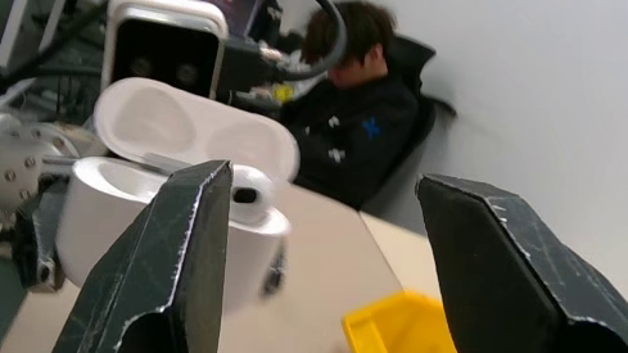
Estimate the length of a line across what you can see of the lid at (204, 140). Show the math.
True span ≈ 7.4 cm
Endpoints: (96, 105), (296, 171)
Apparent span = √((296 − 96)² + (171 − 105)²) = 211 px
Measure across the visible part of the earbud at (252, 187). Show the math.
True span ≈ 1.6 cm
Endpoints: (249, 223), (255, 168)
Apparent span = √((255 − 249)² + (223 − 168)²) = 55 px
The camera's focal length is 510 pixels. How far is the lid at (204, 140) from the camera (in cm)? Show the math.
Depth = focal length × true span / apparent span = 510 × 7.4 / 211 = 17.9 cm
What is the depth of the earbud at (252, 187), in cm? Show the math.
Depth = focal length × true span / apparent span = 510 × 1.6 / 55 = 14.8 cm
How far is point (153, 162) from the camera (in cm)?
17.1
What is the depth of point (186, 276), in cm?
6.4
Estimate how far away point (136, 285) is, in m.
0.062
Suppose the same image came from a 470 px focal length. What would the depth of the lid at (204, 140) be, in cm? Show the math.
Depth = focal length × true span / apparent span = 470 × 7.4 / 211 = 16.5 cm
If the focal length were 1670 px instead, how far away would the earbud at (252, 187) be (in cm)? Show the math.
Depth = focal length × true span / apparent span = 1670 × 1.6 / 55 = 48.6 cm
